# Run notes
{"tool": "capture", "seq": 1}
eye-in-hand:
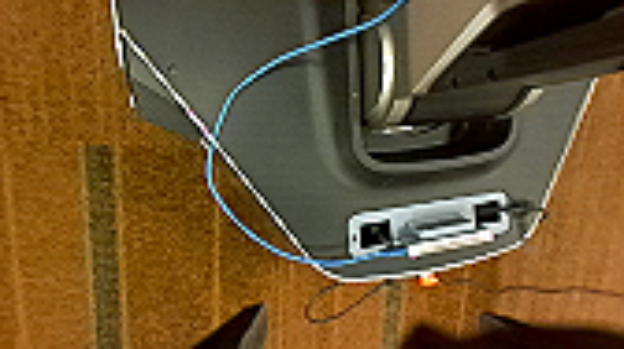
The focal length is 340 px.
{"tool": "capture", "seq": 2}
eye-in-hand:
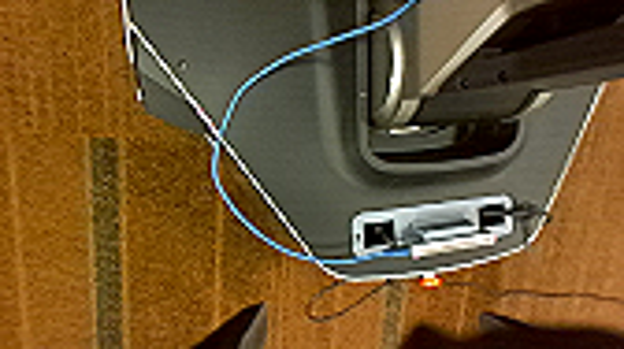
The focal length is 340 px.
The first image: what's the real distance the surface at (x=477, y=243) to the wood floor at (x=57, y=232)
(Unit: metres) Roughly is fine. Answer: 0.70 meters
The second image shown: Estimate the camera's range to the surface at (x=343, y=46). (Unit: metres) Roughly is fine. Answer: 0.35 meters
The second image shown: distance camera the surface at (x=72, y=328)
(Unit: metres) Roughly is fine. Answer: 0.66 meters
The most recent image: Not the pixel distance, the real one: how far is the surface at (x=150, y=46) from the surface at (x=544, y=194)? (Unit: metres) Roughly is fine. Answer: 0.52 meters
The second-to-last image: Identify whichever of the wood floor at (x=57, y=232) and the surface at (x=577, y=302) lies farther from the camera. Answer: the surface at (x=577, y=302)
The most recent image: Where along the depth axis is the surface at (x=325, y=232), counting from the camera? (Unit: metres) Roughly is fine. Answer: 0.38 meters
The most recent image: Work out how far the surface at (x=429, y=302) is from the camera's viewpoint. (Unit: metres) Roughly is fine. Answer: 0.85 meters
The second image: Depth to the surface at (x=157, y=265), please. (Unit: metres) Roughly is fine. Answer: 0.67 meters
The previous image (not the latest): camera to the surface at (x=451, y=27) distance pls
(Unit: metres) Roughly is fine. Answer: 0.24 meters
